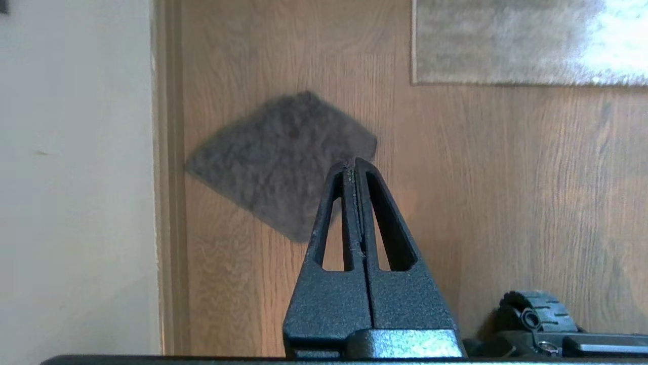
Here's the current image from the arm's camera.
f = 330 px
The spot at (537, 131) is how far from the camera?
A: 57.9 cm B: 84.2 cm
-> A
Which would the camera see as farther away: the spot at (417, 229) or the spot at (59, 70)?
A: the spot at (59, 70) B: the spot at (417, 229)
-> B
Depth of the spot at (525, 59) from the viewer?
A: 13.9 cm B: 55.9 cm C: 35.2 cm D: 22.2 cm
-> B
